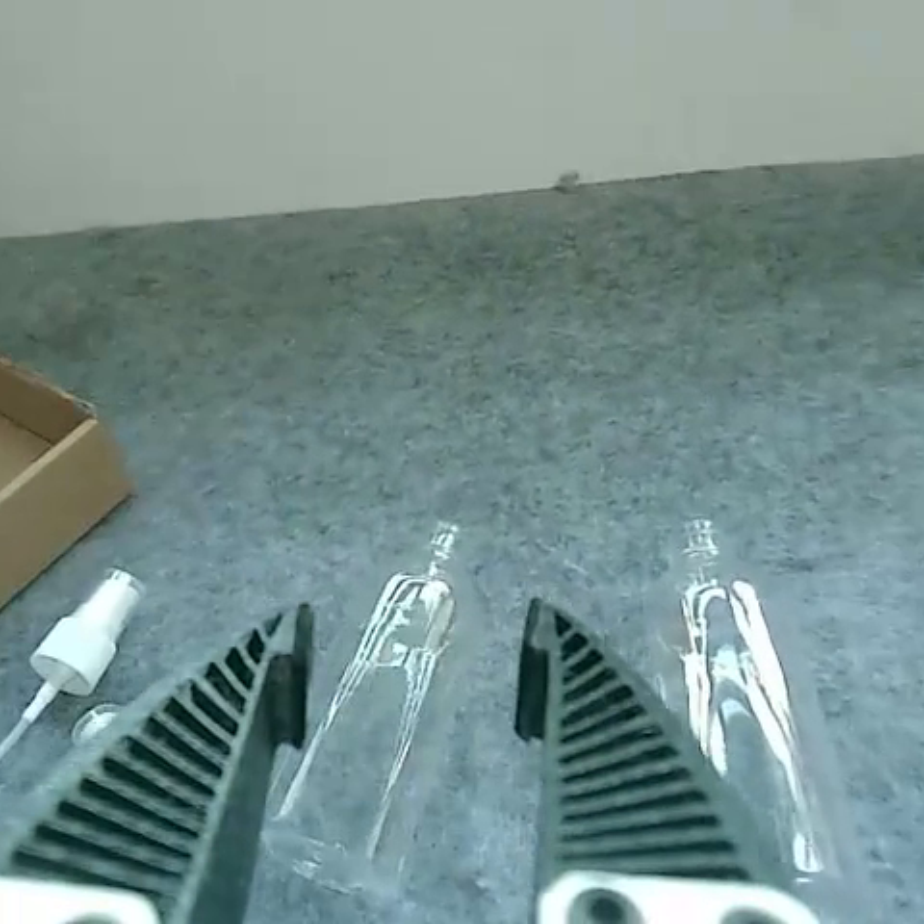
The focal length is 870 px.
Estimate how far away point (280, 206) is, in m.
0.491
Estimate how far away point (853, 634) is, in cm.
26.2
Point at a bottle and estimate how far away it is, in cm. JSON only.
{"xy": [351, 794], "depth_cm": 25.5}
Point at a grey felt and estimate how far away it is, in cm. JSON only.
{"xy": [564, 374], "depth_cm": 35.8}
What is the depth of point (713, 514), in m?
0.299
